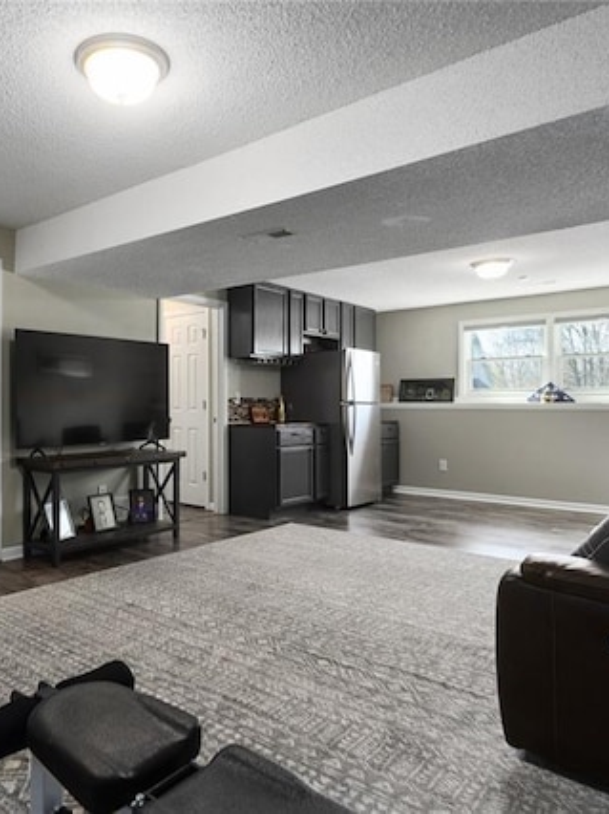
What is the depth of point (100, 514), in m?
4.496
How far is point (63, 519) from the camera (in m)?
4.223
